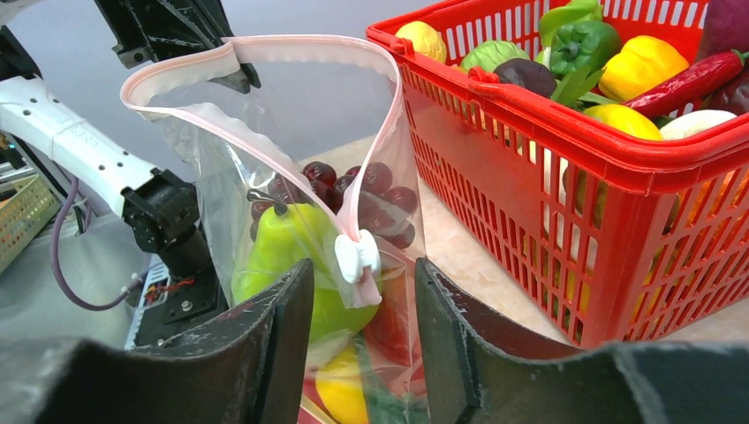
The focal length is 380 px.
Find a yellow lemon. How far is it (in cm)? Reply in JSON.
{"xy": [425, 34], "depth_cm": 46.4}
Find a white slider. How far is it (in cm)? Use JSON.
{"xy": [357, 255], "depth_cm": 12.3}
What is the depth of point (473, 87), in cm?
26.4
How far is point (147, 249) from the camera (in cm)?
49.1
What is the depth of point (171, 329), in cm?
47.6
